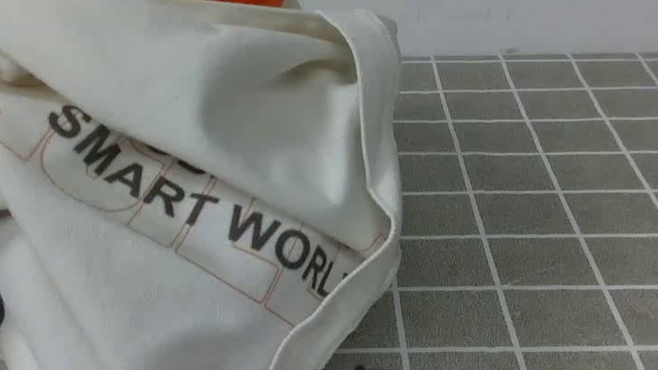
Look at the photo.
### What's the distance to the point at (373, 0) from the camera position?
55.6 centimeters

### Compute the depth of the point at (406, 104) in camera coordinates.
51.7 centimeters

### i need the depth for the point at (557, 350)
32.9 centimeters

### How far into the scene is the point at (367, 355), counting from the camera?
33.2 centimeters

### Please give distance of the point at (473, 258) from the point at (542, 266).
3.1 centimeters

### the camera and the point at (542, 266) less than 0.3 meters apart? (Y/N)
N

